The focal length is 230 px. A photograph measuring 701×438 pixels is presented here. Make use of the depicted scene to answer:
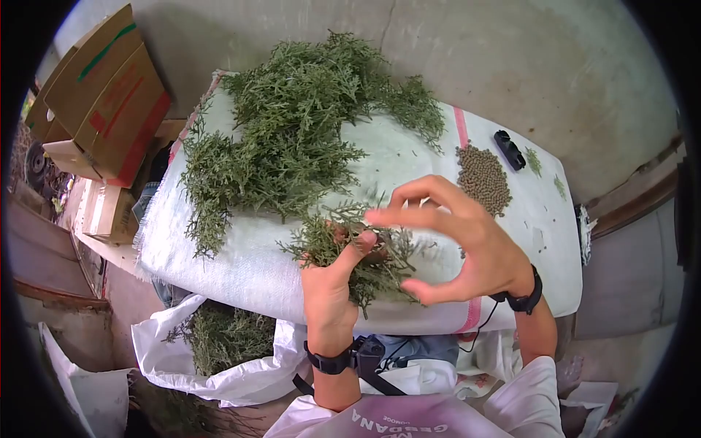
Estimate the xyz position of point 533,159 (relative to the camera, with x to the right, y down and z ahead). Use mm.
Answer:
(529, -158, 471)

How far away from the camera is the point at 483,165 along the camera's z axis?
16.89 inches

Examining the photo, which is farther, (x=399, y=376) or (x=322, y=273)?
(x=399, y=376)

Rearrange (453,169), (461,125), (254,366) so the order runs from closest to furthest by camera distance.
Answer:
(254,366)
(453,169)
(461,125)

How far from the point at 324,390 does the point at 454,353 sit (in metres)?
0.337

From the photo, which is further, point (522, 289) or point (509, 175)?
point (509, 175)

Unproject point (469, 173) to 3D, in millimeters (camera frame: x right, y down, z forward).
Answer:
(247, -85, 414)

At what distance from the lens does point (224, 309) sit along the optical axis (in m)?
0.488

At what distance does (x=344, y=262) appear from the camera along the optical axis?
220mm

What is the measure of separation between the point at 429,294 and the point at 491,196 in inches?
12.98

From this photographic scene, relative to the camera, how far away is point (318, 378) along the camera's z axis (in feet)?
0.837

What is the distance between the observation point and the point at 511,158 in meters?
0.444

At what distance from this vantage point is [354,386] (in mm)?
263

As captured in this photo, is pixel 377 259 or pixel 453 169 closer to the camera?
pixel 377 259

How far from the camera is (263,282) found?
29.5cm

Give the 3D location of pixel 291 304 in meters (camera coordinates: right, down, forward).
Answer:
(-0.084, 0.129, 0.296)

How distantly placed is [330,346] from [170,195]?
1.224 ft

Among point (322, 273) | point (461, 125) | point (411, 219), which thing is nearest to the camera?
point (411, 219)

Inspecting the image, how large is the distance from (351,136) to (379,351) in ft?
1.201

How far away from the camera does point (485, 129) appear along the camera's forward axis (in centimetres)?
48.4

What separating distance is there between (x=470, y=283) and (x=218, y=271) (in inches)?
12.99

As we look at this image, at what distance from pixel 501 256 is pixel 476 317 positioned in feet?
0.740

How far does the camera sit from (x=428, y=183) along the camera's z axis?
188 millimetres
